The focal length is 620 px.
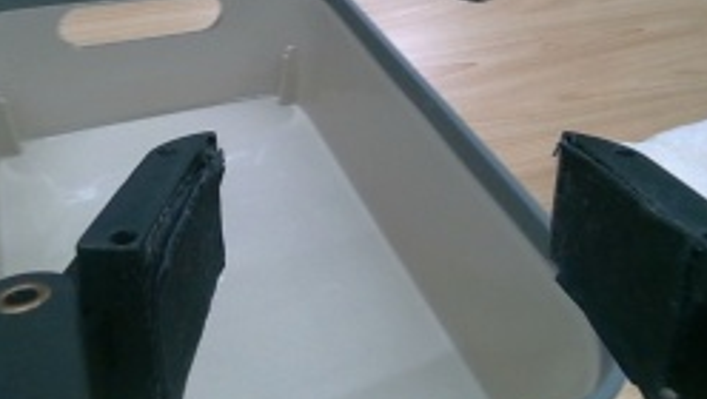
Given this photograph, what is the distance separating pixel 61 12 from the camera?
29.0 centimetres

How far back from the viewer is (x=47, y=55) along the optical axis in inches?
11.77

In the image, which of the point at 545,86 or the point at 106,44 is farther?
the point at 545,86

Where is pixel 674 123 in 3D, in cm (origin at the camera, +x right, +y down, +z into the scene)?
(21.6, -5.2, 42.4)

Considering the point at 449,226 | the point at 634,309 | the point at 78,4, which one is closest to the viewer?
the point at 634,309

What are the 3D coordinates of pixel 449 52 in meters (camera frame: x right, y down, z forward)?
(0.070, -0.108, 0.450)

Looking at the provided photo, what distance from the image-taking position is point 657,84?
1.505ft

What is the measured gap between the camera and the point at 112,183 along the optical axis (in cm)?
31.4

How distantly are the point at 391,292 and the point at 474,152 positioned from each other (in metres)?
0.085

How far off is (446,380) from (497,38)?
296mm

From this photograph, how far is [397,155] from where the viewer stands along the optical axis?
289mm

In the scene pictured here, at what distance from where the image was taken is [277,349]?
0.873 ft

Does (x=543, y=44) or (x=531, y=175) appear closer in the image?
(x=531, y=175)

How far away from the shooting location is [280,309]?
28.0cm

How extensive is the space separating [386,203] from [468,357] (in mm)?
81

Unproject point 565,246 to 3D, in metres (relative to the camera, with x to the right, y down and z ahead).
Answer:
(0.033, 0.007, 0.099)

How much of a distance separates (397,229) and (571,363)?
0.372 ft

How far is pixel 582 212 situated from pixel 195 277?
0.187ft

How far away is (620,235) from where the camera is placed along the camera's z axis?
85 mm

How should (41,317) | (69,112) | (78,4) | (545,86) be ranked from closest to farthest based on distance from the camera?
(41,317)
(78,4)
(69,112)
(545,86)

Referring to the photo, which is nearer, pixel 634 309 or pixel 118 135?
pixel 634 309

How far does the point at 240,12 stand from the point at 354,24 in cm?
7.2

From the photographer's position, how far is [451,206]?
0.259 metres
